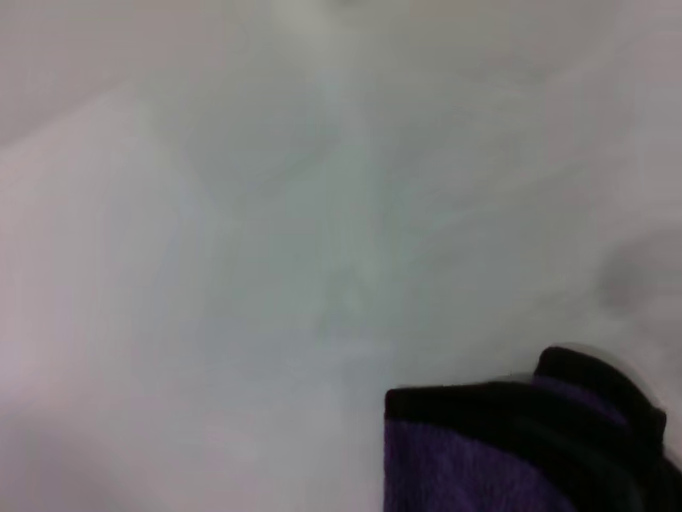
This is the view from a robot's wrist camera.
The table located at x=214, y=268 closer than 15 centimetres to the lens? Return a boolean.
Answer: false
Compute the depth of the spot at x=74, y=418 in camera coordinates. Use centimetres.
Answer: 33.8
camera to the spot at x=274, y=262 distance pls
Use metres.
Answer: 0.324
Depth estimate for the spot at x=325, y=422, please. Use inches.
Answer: 12.8
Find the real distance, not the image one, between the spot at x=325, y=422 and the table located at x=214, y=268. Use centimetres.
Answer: 9.6
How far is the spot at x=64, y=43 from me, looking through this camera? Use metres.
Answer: 0.334
